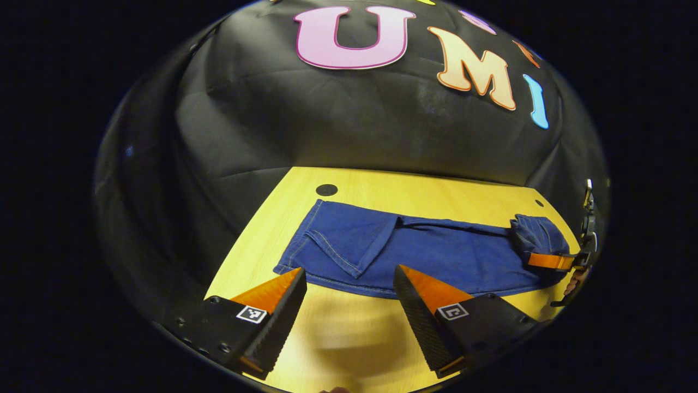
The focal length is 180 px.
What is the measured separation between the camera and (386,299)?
0.561 feet

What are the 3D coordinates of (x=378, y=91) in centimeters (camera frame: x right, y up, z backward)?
(5.4, 22.3, -25.7)

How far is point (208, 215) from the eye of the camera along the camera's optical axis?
1.398 feet

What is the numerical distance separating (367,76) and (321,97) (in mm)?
96

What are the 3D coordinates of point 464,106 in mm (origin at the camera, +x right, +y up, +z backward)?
(235, 216, -245)

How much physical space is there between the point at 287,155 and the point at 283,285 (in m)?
0.34

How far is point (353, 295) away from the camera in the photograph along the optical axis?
17.9cm

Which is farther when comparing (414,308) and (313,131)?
(313,131)

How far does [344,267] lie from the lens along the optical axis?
8.27 inches

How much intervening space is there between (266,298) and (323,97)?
1.125 ft

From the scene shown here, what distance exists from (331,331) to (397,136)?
1.222ft

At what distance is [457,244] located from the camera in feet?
0.77

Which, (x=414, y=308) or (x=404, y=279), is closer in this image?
(x=414, y=308)

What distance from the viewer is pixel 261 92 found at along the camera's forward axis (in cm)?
25.6

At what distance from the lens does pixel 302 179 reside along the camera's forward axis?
1.293 ft

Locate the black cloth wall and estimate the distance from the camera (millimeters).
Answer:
(349, 125), 309 millimeters

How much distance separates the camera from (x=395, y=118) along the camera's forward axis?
289mm

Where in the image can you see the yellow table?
[349, 338]

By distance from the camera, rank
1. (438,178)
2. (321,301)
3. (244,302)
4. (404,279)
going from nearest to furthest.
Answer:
(244,302) < (404,279) < (321,301) < (438,178)
